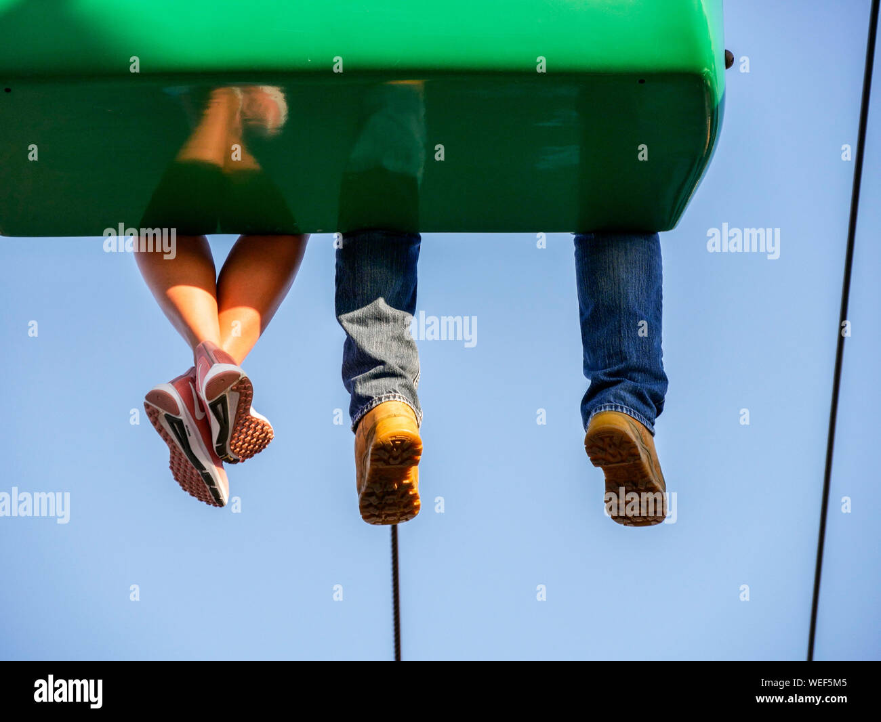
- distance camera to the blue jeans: 3.6 metres
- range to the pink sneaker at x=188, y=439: 3.5 metres
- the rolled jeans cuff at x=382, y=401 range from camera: 3.4 metres
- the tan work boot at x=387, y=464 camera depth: 3.4 metres
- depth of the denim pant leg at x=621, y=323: 3.5 metres
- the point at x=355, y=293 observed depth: 3.5 metres
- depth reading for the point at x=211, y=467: 3.5 metres
